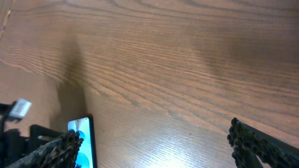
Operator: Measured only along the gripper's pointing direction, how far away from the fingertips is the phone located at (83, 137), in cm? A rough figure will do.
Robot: 19 cm
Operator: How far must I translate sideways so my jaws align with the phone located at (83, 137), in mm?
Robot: Left by 147 mm
